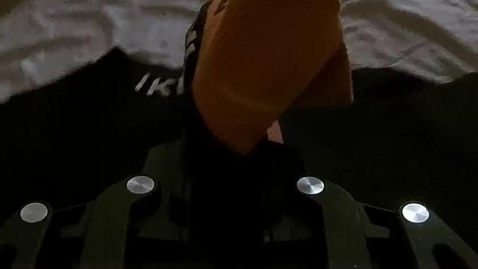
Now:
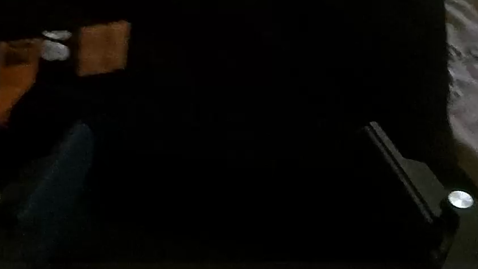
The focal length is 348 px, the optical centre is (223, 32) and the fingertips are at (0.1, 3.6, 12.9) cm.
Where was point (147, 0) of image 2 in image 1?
[120, 130]
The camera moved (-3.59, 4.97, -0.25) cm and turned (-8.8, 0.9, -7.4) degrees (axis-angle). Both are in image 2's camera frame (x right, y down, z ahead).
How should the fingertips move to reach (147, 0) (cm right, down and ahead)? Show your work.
Match in image 1: (120, 130)
Lens distortion: too large to triangulate
Depth by eye ≈ 28.4 cm
Right of the camera = (x − centre x) × depth / focal length = (147 − 223) × 28.4 / 348 = -6.2 cm
Down from the camera = (y − centre y) × depth / focal length = (0 − 32) × 28.4 / 348 = -2.6 cm
Offset = (right, down, depth) − fingertips = (-6.2, -2.6, 28.4) − (0.1, 3.6, 12.9) = (-6.3, -6.2, 15.5) cm
Between the fingers? no
